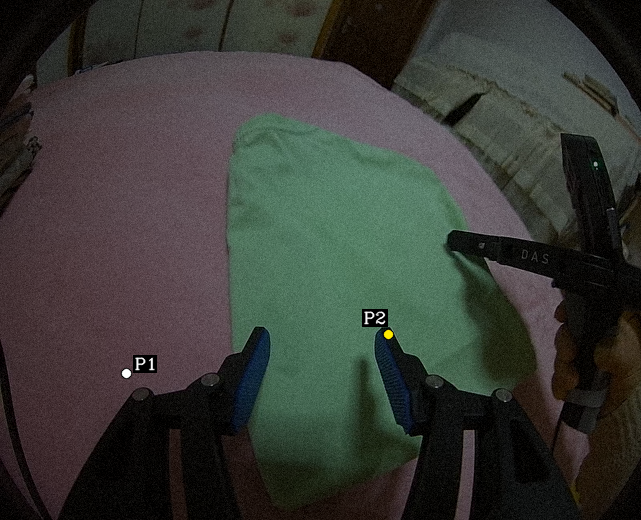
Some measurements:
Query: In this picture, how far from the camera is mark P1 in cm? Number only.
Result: 9.4
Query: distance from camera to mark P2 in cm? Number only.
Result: 10.9
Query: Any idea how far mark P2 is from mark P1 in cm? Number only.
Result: 14.0
